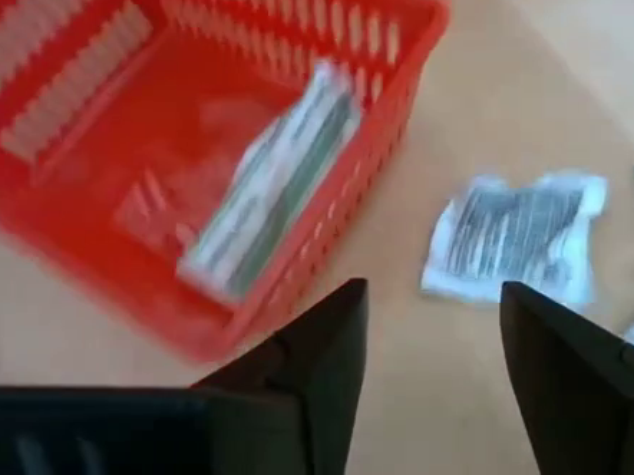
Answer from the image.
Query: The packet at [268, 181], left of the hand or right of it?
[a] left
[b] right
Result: a
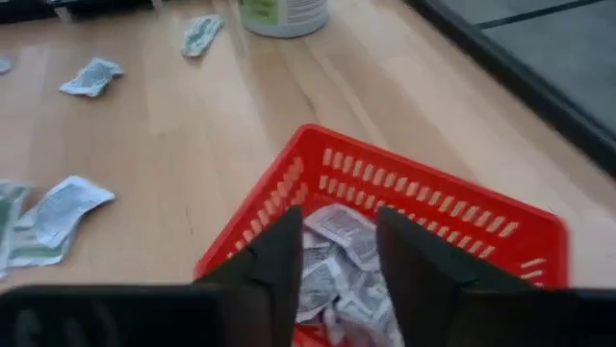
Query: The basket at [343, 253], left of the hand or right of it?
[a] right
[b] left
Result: a
